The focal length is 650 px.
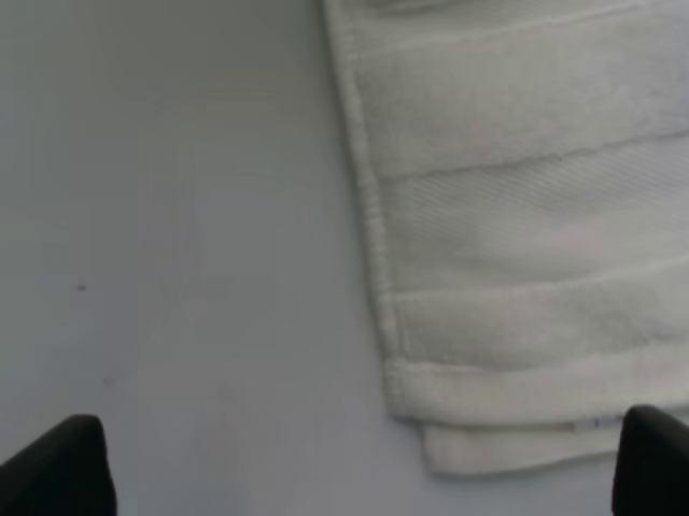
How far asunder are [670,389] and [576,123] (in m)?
0.068

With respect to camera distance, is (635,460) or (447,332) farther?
(447,332)

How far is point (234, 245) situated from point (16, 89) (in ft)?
0.199

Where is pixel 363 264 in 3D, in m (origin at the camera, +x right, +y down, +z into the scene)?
(0.005, 0.000, 0.155)

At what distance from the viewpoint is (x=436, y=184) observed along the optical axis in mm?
148

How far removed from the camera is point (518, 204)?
14.8cm

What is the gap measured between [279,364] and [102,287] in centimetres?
4.8

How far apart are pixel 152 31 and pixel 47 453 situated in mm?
93

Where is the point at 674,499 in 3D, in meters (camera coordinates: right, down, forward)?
(0.050, 0.036, 0.099)

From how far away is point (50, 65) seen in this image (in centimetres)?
14.9

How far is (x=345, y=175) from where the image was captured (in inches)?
5.91

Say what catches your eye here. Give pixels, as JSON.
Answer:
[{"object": "border band", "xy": [516, 210]}]

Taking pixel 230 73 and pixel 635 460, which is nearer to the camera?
pixel 635 460

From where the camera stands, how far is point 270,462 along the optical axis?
173mm

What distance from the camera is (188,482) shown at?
177 mm

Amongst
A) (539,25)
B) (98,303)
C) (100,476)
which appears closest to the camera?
(100,476)

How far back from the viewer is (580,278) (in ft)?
0.495

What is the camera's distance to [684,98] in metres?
0.140
